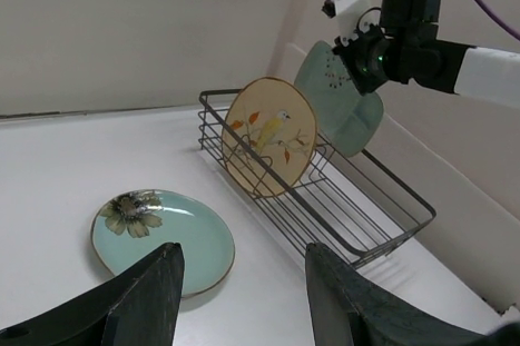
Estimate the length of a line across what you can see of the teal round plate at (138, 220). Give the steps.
Physical size ≈ 19.5 cm
Edges: (96, 217), (232, 262)
Apparent size = sqrt((232 - 96)^2 + (262 - 217)^2) = 143 px
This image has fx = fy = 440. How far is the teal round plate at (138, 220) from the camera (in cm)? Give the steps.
Distance = focal length * physical size / apparent size = 440 * 19.5 / 143 = 60.0 cm
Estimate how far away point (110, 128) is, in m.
0.78
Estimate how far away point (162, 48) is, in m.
0.83
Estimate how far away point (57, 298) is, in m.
0.49
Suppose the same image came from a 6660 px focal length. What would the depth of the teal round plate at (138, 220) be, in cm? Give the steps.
Distance = focal length * physical size / apparent size = 6660 * 19.5 / 143 = 908.2 cm
